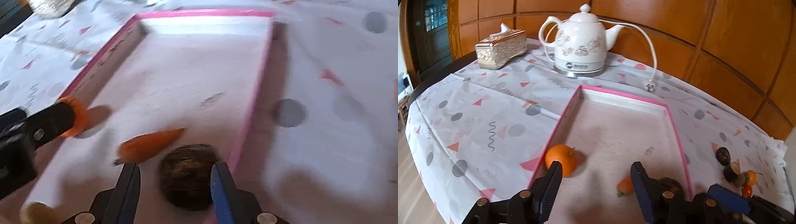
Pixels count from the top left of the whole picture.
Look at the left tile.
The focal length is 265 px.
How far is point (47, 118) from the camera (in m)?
0.139
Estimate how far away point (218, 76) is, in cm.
25.3
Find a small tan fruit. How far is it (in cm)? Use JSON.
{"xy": [37, 215], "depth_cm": 17.3}
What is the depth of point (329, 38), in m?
0.245
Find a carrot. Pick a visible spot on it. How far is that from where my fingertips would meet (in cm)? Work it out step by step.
Where the fingertips would meet: at (176, 171), depth ≈ 12.9 cm
Carrot: at (151, 144), depth ≈ 20.2 cm
Ahead = object depth - fingertip depth = 20.2 - 12.9 = 7.3 cm
Right of the fingertips ≈ -1.9 cm
Down from the fingertips ≈ -0.1 cm
Straight-line distance = sqrt(ahead^2 + right^2 + down^2) = sqrt(7.3^2 + (-1.9)^2 + (-0.1)^2) = 7.5 cm
